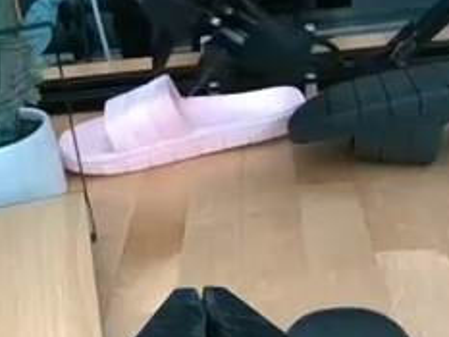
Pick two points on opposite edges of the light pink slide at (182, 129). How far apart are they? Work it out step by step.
Real size ≈ 7.6 cm
Endpoints: (172, 83), (189, 156)
Apparent size = √((189 - 172)² + (156 - 83)²) = 75 px
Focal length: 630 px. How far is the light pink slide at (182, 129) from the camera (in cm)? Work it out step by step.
Distance = focal length × real size / apparent size = 630 × 7.6 / 75 = 63.8 cm
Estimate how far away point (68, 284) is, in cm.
39.2
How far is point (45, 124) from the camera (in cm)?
53.8
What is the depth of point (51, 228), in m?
0.448
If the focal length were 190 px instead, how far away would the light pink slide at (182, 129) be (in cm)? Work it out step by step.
Distance = focal length × real size / apparent size = 190 × 7.6 / 75 = 19.3 cm
